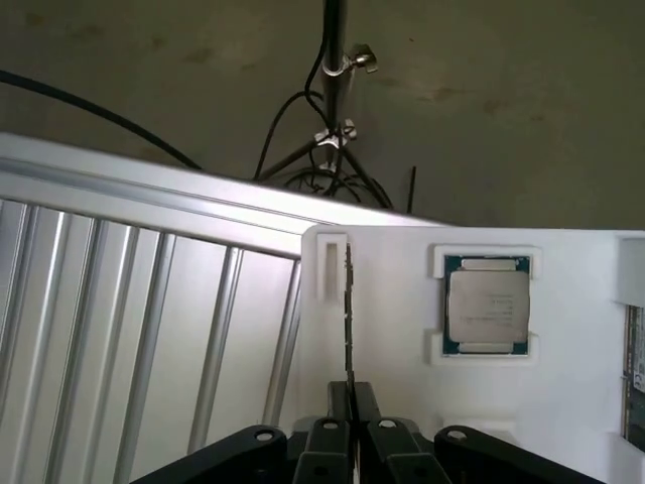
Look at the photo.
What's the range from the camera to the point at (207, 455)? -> 9.2 cm
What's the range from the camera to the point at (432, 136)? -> 108.0 cm
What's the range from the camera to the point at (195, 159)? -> 107.8 cm
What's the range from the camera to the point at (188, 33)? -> 108.7 cm
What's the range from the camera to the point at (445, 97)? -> 108.4 cm
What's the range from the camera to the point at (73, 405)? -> 23.0 cm
